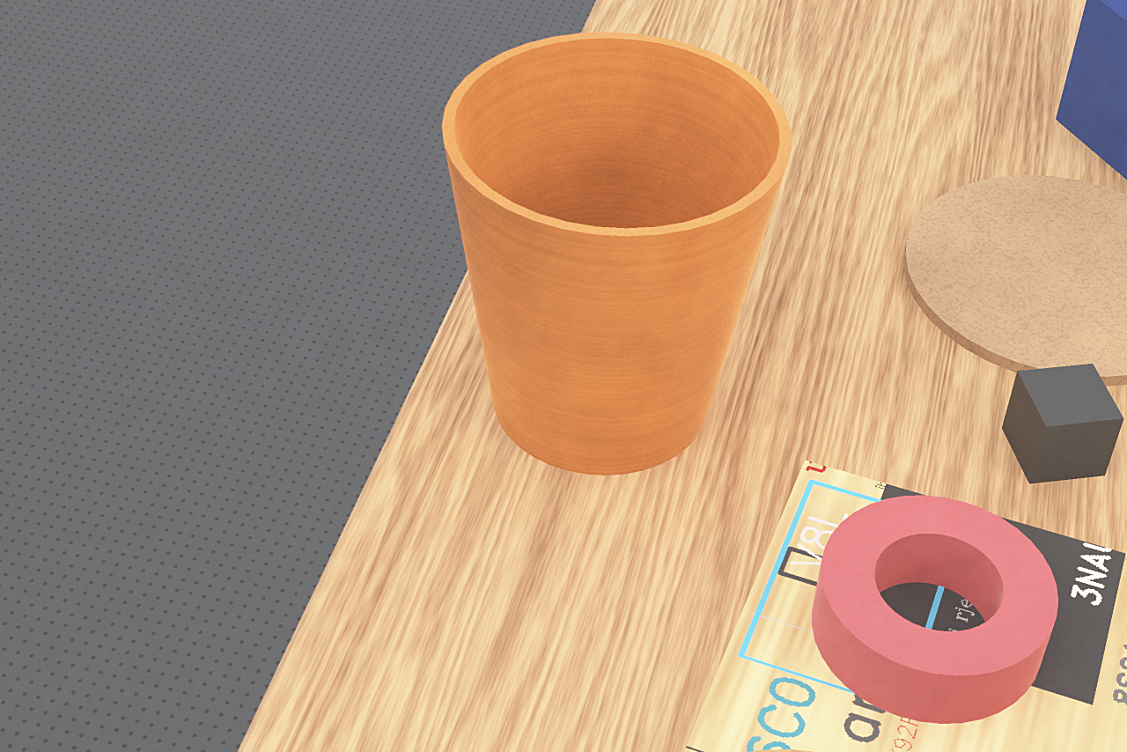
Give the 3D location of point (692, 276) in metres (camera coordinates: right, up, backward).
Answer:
(0.032, 0.025, -0.447)

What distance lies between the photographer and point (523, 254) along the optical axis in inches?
17.52

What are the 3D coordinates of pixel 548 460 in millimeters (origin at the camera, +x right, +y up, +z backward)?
(-4, -23, -505)

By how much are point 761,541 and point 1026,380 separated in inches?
3.48

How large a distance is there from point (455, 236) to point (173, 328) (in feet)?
1.096

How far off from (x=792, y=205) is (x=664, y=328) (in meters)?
0.153

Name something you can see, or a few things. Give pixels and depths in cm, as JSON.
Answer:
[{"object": "cup", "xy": [610, 300], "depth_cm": 44.8}]

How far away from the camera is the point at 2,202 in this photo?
2.072 meters

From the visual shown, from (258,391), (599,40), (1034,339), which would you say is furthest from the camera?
(258,391)

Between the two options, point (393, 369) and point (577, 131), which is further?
point (393, 369)

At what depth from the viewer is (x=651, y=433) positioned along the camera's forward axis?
0.494 meters

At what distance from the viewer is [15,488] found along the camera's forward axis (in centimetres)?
174.9

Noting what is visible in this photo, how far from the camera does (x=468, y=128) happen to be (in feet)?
1.565

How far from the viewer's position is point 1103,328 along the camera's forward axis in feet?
1.805

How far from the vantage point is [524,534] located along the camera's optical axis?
0.488 meters

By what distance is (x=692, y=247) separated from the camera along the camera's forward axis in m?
0.439

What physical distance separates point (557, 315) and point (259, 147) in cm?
176.4

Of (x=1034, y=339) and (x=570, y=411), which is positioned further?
(x=1034, y=339)
